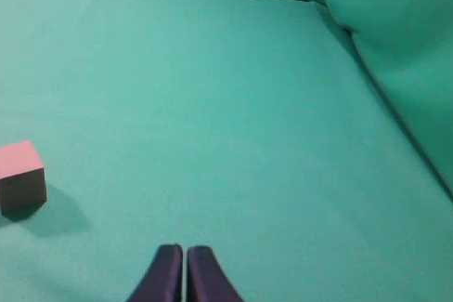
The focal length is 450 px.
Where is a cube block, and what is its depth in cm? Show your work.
Location: (14, 175)
Opposite edges: (9, 144), (24, 206)
Span in pixels = √((24 − 9)² + (206 − 144)²) = 64 px
Physical span ≈ 4.2 cm
Depth = focal length × physical span ÷ span in pixels = 450 × 4.2 ÷ 64 = 29.5 cm
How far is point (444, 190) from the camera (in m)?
0.347
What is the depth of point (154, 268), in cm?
10.0
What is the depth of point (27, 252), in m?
0.273
